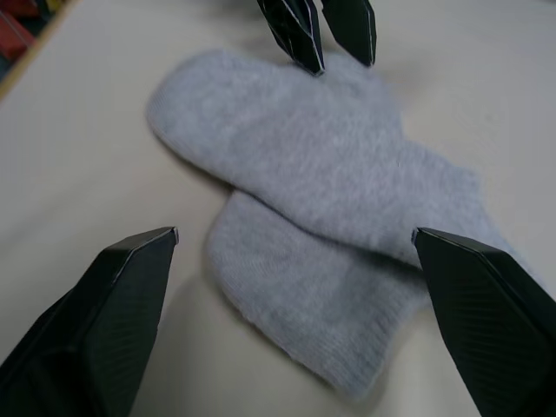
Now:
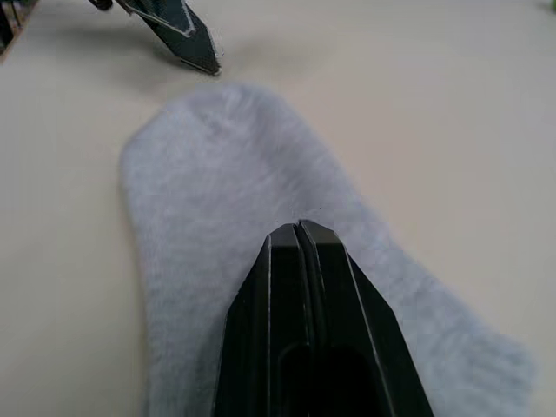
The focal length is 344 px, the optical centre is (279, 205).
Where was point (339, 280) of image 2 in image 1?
on the gripper
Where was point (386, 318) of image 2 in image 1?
on the gripper
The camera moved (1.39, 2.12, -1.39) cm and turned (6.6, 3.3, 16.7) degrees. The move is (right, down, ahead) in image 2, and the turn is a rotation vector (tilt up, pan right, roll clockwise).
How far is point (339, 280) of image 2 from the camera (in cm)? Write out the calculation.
Match in image 1: it moves with the camera, so can't triangulate
Depth ≈ 6.6 cm
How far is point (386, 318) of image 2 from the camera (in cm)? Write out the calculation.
Match in image 1: it moves with the camera, so can't triangulate
Depth ≈ 6.2 cm
